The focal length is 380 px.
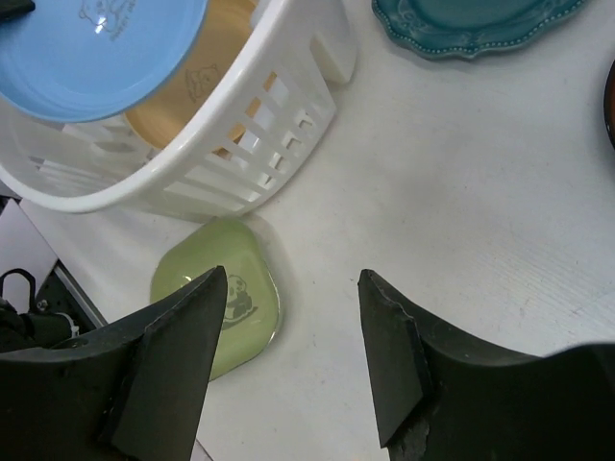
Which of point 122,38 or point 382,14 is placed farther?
point 382,14

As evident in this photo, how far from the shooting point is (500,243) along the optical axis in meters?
0.30

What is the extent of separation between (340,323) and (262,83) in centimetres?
20.9

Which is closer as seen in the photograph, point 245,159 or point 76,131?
point 245,159

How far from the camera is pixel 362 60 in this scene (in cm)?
38.6

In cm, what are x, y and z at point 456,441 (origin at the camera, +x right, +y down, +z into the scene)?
(2.4, 3.3, 6.0)

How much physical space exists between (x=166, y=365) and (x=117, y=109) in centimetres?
24.0

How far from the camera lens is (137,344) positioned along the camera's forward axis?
75mm

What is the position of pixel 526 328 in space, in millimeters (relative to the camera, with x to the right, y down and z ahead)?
(162, 69, 276)

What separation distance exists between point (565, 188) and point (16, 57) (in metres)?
0.44

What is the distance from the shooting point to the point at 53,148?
0.43 meters

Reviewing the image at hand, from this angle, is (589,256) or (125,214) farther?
(125,214)

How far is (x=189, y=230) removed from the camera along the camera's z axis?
1.439 ft

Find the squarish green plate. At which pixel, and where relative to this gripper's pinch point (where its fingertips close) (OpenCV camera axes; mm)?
[248,327], offset (-53, 74, 226)

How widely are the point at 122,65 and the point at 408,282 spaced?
0.935 feet

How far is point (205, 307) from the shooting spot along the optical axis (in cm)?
11.8

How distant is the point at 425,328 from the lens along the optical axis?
0.09m

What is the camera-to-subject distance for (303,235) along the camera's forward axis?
1.226 feet
